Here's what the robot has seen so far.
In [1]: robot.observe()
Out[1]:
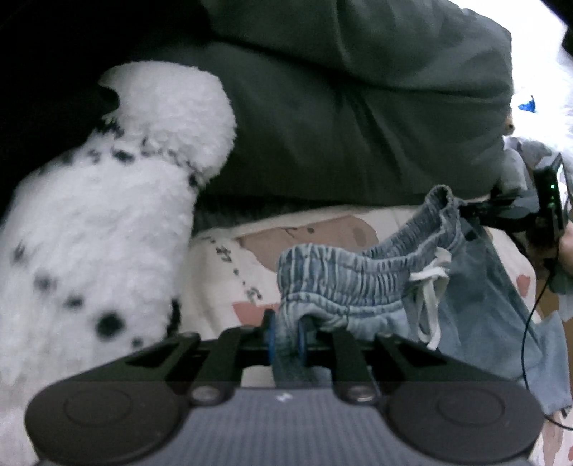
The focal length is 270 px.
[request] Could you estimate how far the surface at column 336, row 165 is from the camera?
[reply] Roughly 32.2 cm.
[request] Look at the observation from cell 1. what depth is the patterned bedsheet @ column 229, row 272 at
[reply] Roughly 25.8 cm.
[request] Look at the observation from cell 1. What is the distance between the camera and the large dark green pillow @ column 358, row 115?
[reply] Roughly 29.8 cm.
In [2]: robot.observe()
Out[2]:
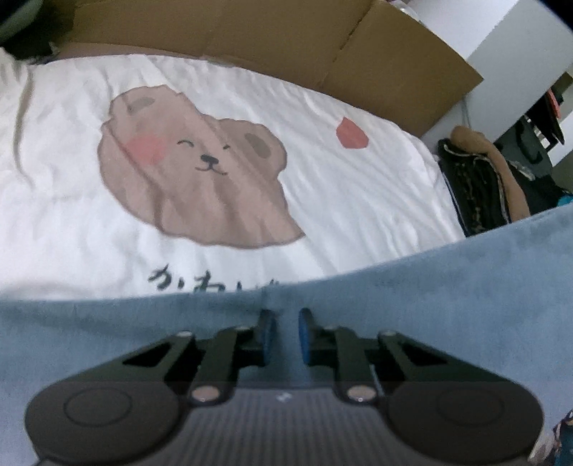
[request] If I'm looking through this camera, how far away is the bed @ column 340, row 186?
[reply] Roughly 27.9 cm.
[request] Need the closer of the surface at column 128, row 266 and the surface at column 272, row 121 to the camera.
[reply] The surface at column 128, row 266.
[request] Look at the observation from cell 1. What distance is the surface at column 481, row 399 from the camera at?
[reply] Roughly 4.6 cm.
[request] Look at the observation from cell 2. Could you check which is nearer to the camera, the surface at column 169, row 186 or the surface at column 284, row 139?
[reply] The surface at column 169, row 186.
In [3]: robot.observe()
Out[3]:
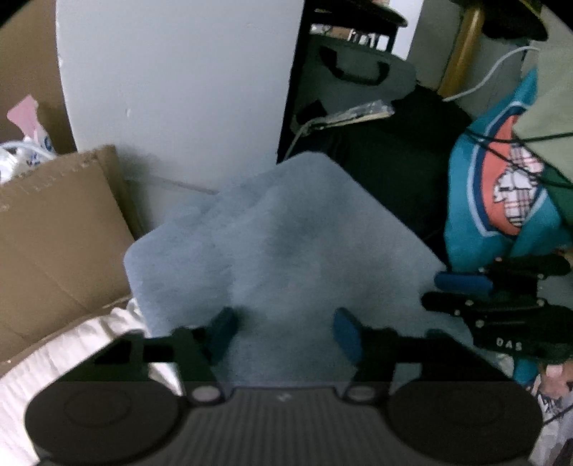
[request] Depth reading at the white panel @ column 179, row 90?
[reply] Roughly 18.3 cm.
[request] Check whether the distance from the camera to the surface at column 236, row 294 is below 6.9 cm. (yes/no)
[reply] No.
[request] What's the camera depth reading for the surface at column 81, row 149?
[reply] Roughly 15.8 cm.
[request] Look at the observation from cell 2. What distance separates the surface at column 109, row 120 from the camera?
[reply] Roughly 19.5 cm.
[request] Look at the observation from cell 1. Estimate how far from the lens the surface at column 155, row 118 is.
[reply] Roughly 14.0 cm.
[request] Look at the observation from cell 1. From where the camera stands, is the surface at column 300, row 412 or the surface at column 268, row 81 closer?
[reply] The surface at column 300, row 412.
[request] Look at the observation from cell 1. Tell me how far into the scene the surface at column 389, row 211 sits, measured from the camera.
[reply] Roughly 41.2 cm.
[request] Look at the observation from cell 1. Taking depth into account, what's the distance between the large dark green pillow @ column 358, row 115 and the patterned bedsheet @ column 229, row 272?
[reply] Roughly 24.7 cm.
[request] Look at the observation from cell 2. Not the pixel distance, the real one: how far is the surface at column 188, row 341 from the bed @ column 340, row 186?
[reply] Roughly 23.7 cm.
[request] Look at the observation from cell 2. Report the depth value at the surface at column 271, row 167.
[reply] Roughly 24.8 cm.
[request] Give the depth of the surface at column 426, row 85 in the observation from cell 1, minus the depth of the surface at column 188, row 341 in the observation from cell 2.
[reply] 18.0 cm.
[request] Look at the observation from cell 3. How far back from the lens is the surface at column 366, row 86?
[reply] Roughly 45.7 cm.
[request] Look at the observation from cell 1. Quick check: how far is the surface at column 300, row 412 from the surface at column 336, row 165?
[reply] Roughly 31.4 cm.
